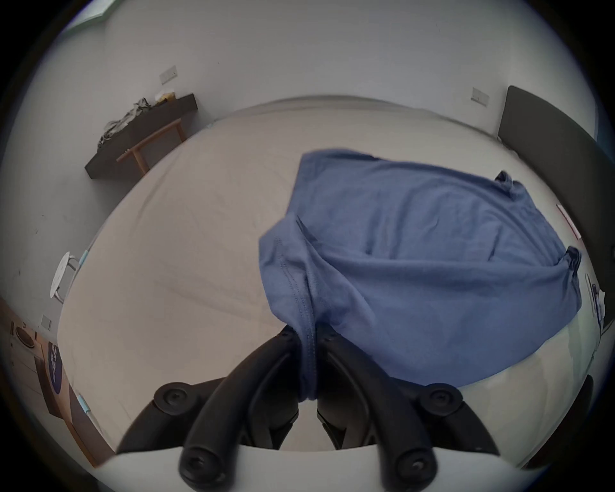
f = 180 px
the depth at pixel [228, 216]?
246 mm.
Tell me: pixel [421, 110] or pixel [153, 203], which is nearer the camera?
Pixel [153, 203].
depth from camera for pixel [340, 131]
432 mm.
